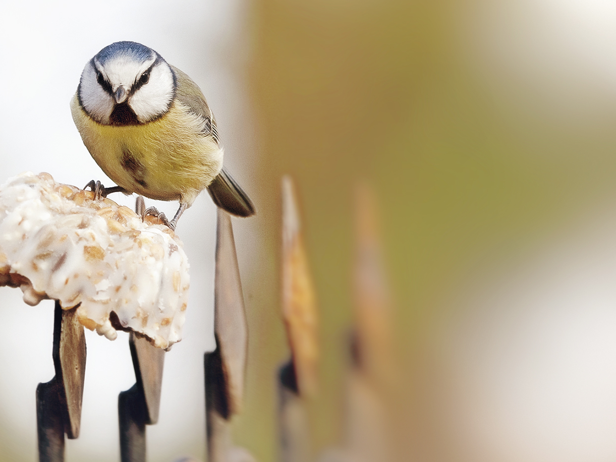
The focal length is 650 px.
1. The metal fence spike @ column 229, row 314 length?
close to 8.4 cm
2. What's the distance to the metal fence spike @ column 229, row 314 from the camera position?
Its depth is about 27.2 cm.
